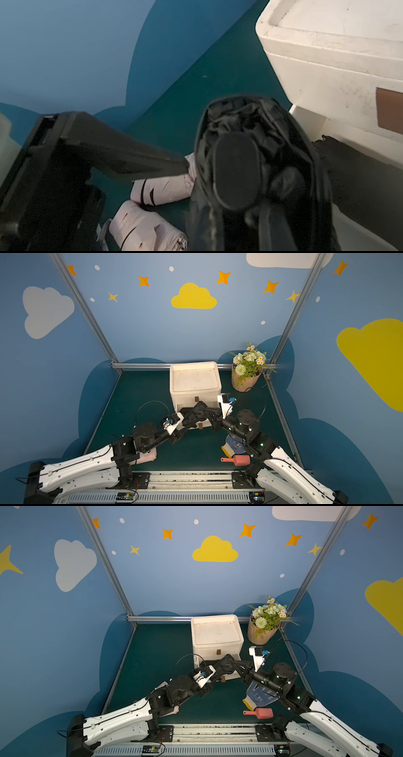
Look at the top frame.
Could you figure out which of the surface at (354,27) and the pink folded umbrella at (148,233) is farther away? That would be the pink folded umbrella at (148,233).
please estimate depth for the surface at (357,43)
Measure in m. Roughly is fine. Close to 0.21 m.
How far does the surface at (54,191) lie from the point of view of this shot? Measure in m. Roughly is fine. I'd say 0.20 m.
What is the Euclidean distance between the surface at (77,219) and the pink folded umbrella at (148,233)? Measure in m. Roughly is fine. About 0.30 m, straight-line.
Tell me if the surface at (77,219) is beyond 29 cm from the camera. No.
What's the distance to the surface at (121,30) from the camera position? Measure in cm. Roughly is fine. That's 74 cm.
